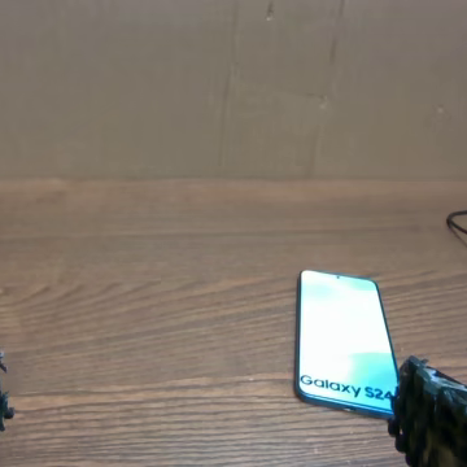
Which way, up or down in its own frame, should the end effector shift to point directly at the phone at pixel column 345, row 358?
Down
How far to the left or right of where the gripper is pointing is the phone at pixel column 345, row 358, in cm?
Right: 10.9 cm
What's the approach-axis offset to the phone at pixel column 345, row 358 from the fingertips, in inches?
6.9 in
